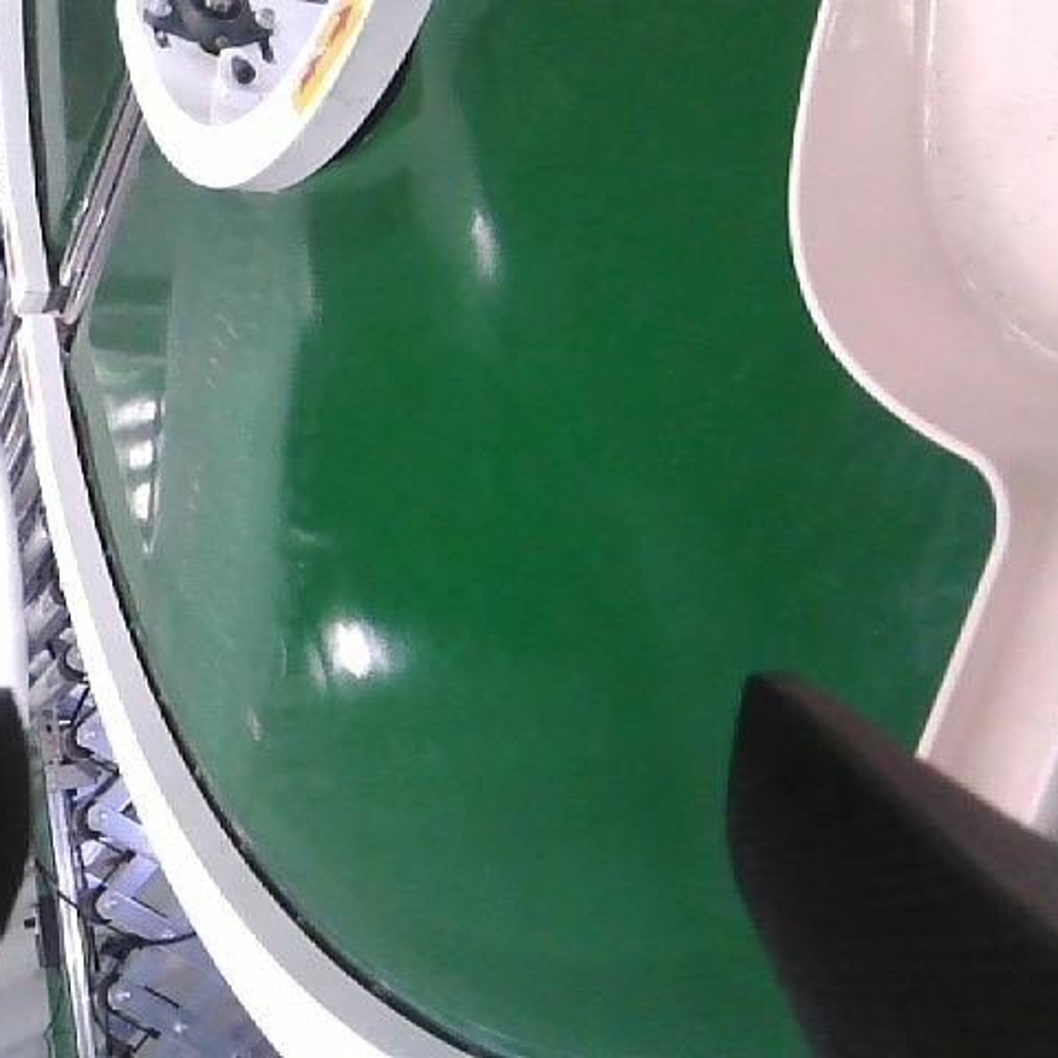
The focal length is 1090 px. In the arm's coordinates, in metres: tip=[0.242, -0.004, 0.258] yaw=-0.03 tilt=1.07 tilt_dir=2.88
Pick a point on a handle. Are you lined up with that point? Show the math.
Handle: at (1032, 677)
Where the gripper would land if lowered straight down: right of the picture
Offset right in the picture ≈ -0.024 m
Offset up in the picture ≈ -0.030 m
Picture right, in the arm's axes = (cos(yaw), sin(yaw)) = (cos(-0.03), sin(-0.03)) = (1.000, -0.030)
Picture up, in the arm's axes = (-sin(yaw), cos(yaw)) = (0.030, 1.000)
Move = offset right × picture right + offset up × picture up = -0.024 × (1.000, -0.030) + (-0.030) × (0.030, 1.000) = (-0.025, -0.029) m
Goal = tip + move = (0.242, -0.004) + (-0.025, -0.029) = (0.217, -0.033) m
Distance to move = √((-0.025)² + (-0.029)²) = 0.038 m
Lined up (within 0.02 m)? 0.038 ≥ 0.02, so no
